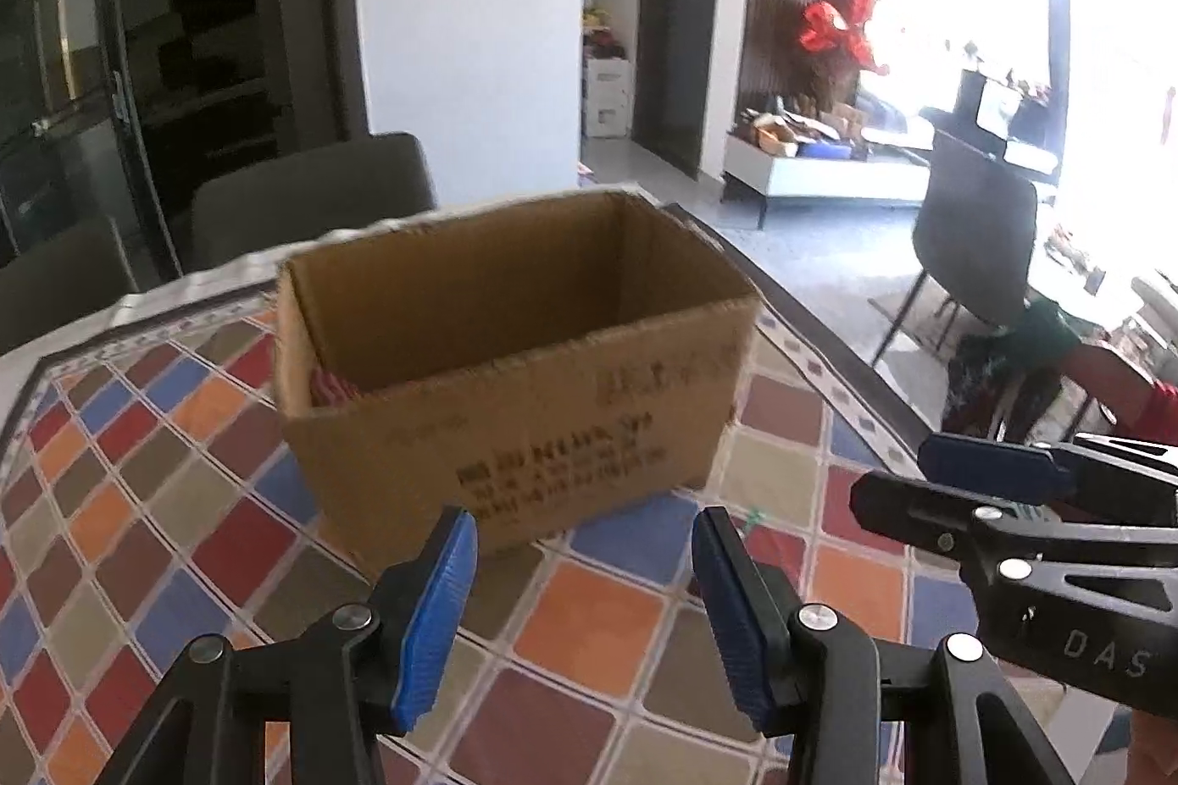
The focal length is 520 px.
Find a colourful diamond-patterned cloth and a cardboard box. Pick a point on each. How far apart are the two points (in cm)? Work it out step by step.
Colourful diamond-patterned cloth: at (587, 764), depth ≈ 20.9 cm
Cardboard box: at (545, 358), depth ≈ 20.9 cm
Difference in the image plane ≈ 19.9 cm
Depth difference = 20.9 − 20.9 = 0.0 cm
Distance = √(difference in the image plane² + depth difference²) = √(19.9² + 0.0²) = 19.9 cm
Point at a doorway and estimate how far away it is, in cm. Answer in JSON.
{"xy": [663, 102], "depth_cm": 310.3}
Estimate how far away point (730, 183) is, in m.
2.475
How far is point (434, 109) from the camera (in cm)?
121.3
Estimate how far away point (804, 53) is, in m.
2.112
